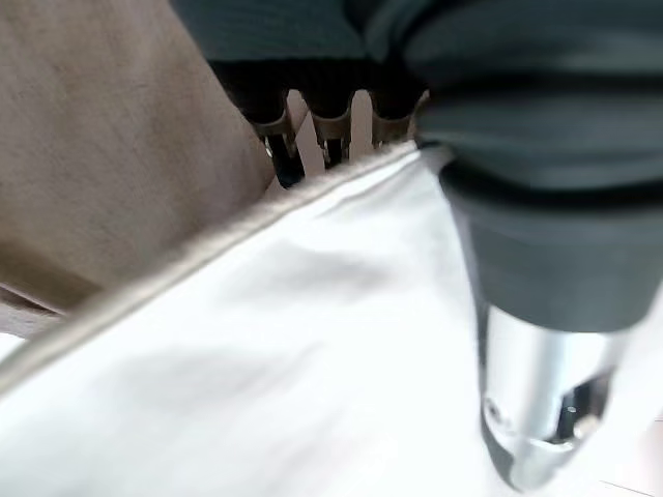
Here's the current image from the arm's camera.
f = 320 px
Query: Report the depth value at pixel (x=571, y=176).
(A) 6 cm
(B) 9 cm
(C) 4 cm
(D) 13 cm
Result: A
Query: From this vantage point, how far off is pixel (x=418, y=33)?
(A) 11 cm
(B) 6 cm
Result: B
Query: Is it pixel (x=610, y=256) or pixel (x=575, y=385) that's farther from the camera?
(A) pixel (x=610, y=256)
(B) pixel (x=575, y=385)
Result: B
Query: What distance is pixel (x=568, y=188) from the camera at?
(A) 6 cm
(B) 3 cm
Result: A
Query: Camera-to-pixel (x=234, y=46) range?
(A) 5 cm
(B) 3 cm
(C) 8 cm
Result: C
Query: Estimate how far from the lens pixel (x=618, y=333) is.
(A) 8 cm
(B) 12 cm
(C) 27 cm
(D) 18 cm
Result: A
